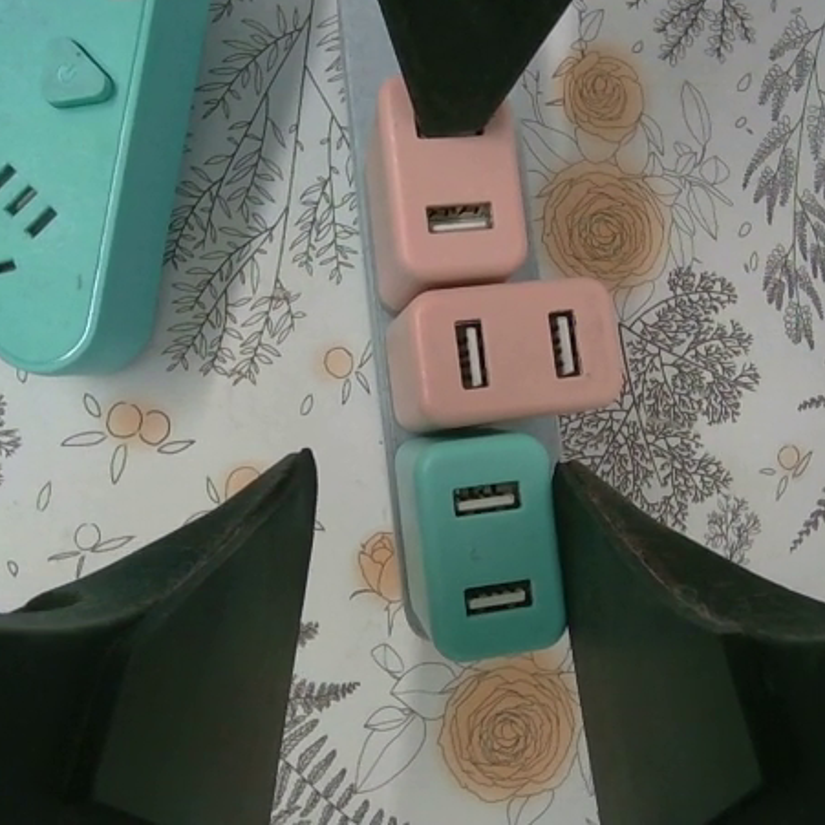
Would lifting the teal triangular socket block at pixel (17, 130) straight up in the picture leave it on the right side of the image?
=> no
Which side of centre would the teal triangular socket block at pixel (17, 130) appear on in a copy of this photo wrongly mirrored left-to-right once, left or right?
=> right
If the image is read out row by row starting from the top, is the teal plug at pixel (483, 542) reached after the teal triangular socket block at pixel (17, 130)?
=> yes
